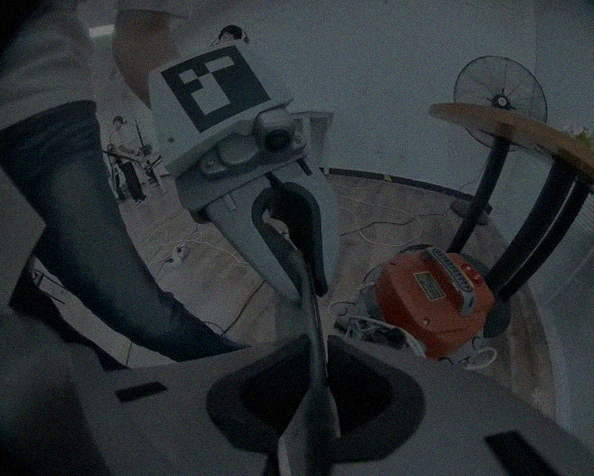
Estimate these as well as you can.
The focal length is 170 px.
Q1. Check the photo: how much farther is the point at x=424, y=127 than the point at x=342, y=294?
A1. 52.2 cm

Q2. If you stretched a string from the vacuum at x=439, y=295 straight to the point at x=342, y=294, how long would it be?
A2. 53.7 cm

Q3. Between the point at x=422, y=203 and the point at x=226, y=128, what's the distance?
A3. 177.9 cm

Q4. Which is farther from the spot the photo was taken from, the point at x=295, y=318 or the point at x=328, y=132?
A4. the point at x=328, y=132

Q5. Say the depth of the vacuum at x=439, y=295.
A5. 21.0 cm

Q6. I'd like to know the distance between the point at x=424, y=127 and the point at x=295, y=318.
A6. 206.9 cm

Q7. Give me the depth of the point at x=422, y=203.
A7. 133.6 cm

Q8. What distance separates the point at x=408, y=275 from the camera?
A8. 25.0 cm

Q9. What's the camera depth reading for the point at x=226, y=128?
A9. 8.7 cm

